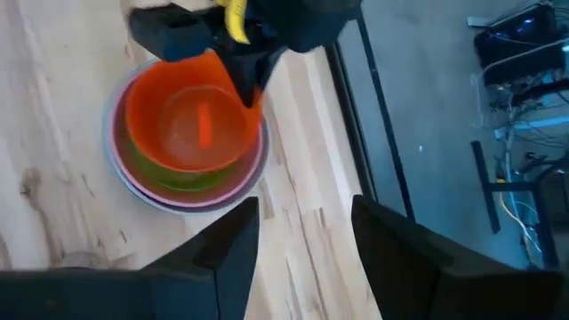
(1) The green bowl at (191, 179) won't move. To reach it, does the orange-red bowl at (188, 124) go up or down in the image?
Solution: Down.
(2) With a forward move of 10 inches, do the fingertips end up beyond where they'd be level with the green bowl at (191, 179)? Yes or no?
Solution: Yes.
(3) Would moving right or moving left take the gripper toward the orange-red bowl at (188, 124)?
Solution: Left.
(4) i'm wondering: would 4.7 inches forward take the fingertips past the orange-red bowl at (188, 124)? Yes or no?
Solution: No.
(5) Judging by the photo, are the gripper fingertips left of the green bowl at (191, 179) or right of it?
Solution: Right.
